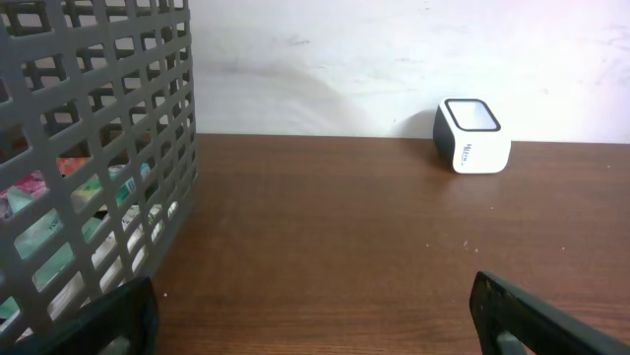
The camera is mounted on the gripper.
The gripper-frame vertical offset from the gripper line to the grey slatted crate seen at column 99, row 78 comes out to 0.04 m up.
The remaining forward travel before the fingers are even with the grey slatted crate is 0.13 m.
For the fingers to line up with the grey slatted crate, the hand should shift 0.14 m to the left.
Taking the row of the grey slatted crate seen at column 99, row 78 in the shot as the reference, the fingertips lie below it.
